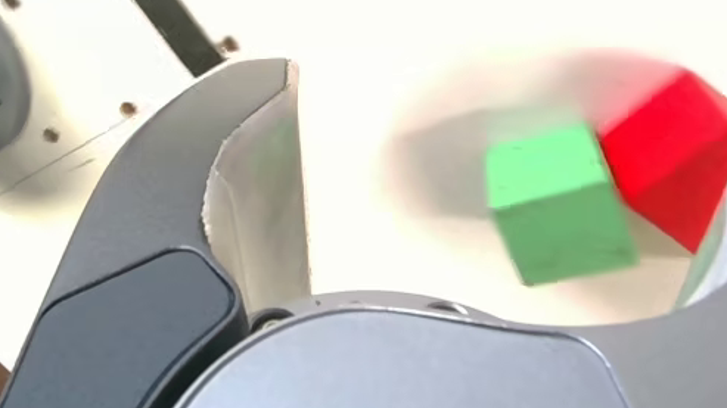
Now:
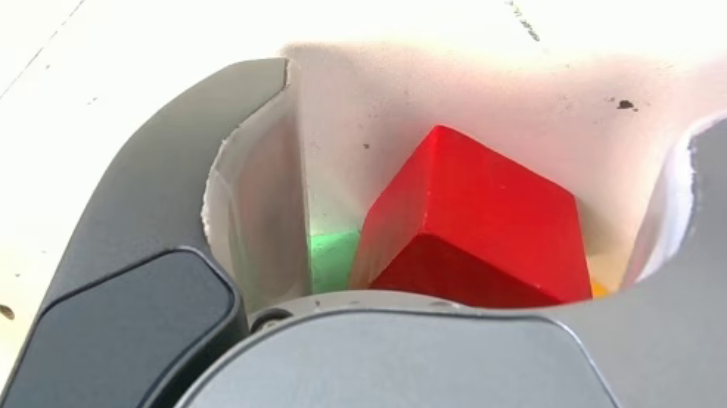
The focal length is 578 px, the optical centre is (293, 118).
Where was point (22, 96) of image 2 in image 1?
[325, 17]
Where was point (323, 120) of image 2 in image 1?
[593, 58]
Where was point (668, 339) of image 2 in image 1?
on the gripper
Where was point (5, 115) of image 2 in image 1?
[297, 33]
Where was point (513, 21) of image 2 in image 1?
out of view
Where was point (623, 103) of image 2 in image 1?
out of view
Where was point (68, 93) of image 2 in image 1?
[373, 18]
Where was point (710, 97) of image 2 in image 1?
out of view
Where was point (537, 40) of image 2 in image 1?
out of view
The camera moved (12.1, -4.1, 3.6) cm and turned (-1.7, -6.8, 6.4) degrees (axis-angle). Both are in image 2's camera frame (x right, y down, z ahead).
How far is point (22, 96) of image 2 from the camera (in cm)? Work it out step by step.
Same point in image 1: (325, 17)
Lens distortion: small
Without the rotation = (325, 17) rotated by (1.7, 6.8, -6.4) degrees = (382, -9)
Parallax in x = 382 − 22 = 360 px
Pixels from centre = 382 − 293 = 89 px
Depth = (focal length × move right − pixels from centre × move ahead) ÷ parallax = (578 × 12.1 − 89 × 3.6) ÷ 360 = (6993.8 − 320.4) ÷ 360 = 6673.4 ÷ 360 = 18.5 cm
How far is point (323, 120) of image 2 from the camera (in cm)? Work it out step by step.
Same point in image 1: (593, 58)
Lens distortion: small
Without the rotation = (593, 58) rotated by (1.7, 6.8, -6.4) degrees = (677, -4)
Parallax in x = 677 − 323 = 354 px
Pixels from centre = 677 − 293 = 384 px
Depth = (focal length × move right − pixels from centre × move ahead) ÷ parallax = (578 × 12.1 − 384 × 3.6) ÷ 354 = (6993.8 − 1382.4) ÷ 354 = 5611.4 ÷ 354 = 15.9 cm
